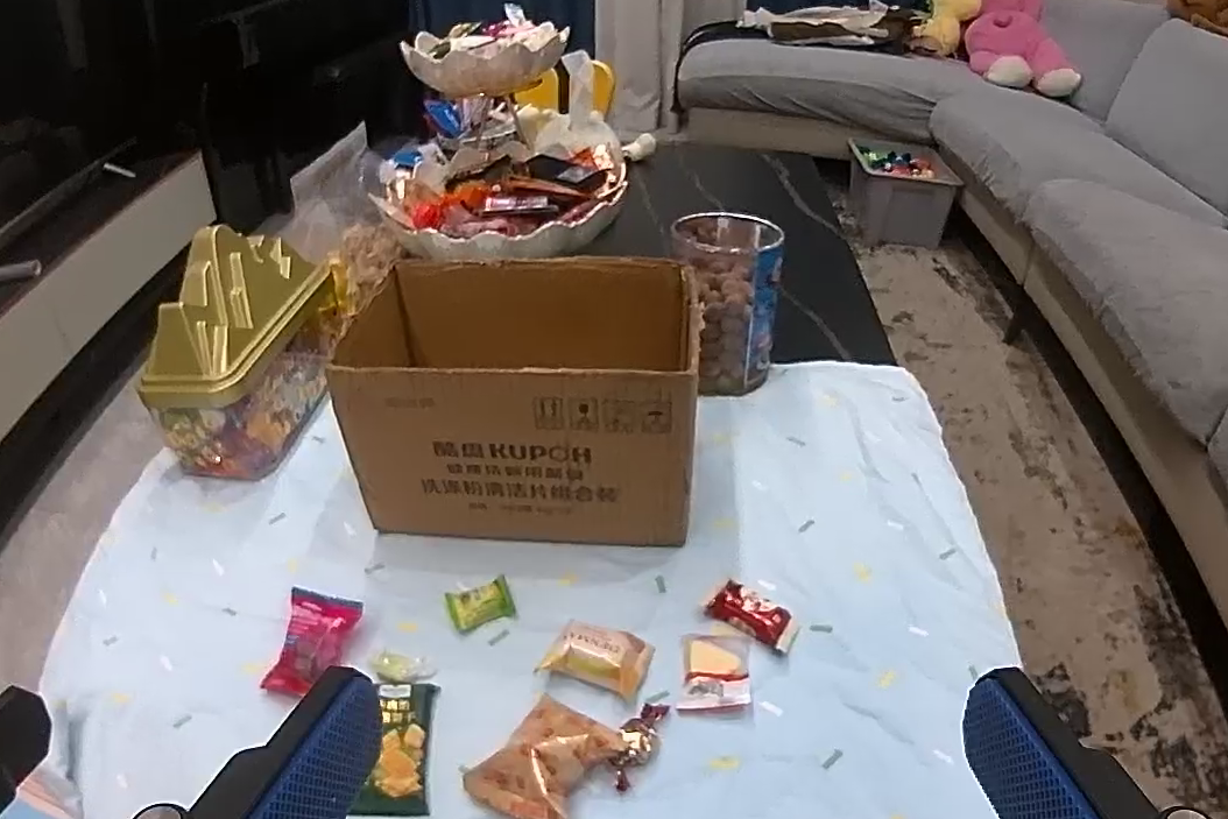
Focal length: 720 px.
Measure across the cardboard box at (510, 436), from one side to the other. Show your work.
Actual size ≈ 20.4 cm
Edge pixels: (508, 537), (515, 262)
Apparent size = √((515 - 508)² + (537 - 262)²) = 275 px
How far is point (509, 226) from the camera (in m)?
0.699
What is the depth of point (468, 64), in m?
0.661
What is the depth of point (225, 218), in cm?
163.0
